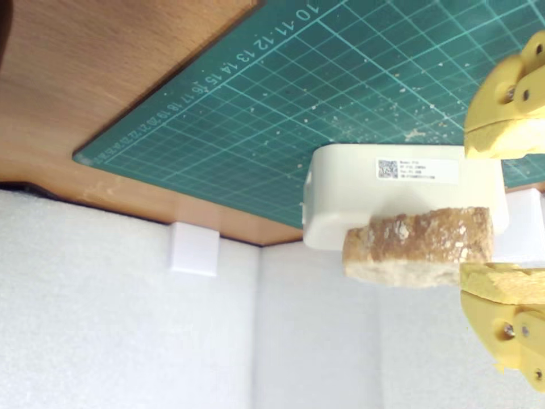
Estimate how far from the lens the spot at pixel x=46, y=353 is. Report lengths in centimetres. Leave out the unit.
43.6
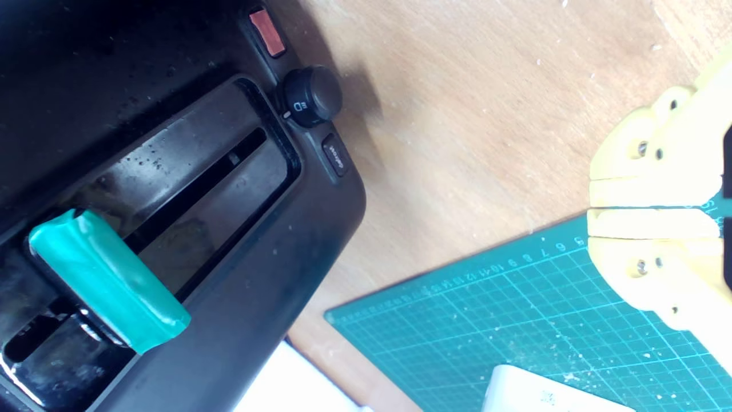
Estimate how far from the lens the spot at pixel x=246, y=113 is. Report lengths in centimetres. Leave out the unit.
24.2
